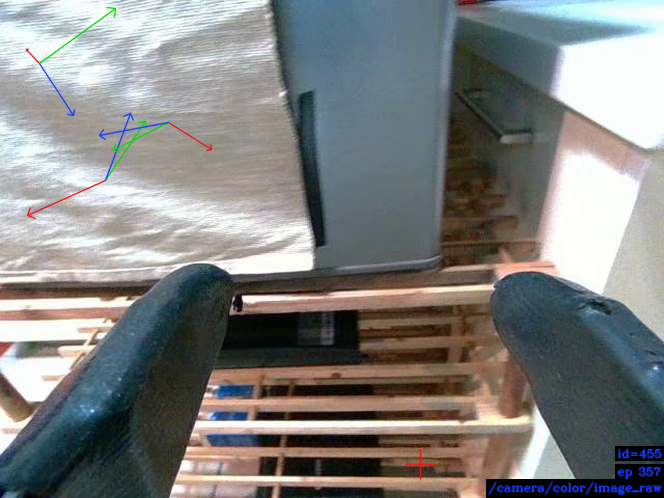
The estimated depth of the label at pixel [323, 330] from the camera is 0.478 m.
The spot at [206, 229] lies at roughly 0.302 m from the camera.
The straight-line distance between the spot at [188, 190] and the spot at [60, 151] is 0.088 m.
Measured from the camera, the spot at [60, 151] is 0.282 m away.
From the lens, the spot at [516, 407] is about 0.406 m away.
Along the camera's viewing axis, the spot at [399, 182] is 0.282 m out.
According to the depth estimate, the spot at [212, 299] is 0.089 m from the camera.
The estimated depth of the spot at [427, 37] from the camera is 0.239 m.
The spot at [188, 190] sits 0.287 m from the camera.
